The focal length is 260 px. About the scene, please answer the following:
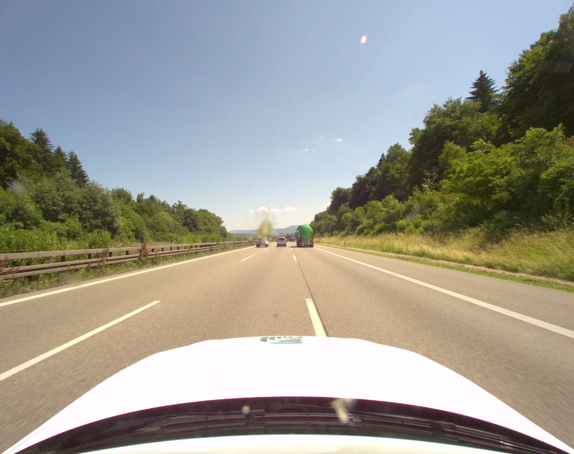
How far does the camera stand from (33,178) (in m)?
49.4

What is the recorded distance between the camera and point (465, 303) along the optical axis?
5.92m

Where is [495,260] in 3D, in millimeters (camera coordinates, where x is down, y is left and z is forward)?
(1628, -10070, 13141)

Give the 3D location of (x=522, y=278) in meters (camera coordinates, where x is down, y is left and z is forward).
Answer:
(1.81, -8.31, 9.61)

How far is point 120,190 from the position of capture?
248ft

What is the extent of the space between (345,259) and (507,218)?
10.1 metres

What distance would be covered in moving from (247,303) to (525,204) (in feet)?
61.3

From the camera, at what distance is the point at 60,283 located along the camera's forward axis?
8625mm

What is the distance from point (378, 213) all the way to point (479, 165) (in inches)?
988

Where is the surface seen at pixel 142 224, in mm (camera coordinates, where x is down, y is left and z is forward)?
(-410, 35031, 62910)

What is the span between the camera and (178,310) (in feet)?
17.7

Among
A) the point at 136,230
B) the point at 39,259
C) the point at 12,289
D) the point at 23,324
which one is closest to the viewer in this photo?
the point at 23,324

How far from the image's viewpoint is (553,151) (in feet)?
53.1

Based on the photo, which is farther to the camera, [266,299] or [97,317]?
[266,299]

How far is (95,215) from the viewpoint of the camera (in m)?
48.3

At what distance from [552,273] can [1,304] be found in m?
17.2

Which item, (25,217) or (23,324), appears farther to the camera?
(25,217)

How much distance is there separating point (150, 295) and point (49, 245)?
5.48 meters

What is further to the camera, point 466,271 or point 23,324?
point 466,271

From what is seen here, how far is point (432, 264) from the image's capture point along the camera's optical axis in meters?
14.1

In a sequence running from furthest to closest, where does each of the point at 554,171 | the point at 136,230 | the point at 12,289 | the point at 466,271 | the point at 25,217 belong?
the point at 136,230 → the point at 25,217 → the point at 554,171 → the point at 466,271 → the point at 12,289

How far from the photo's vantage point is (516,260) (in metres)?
12.0

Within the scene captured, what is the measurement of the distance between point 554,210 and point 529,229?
1.46m
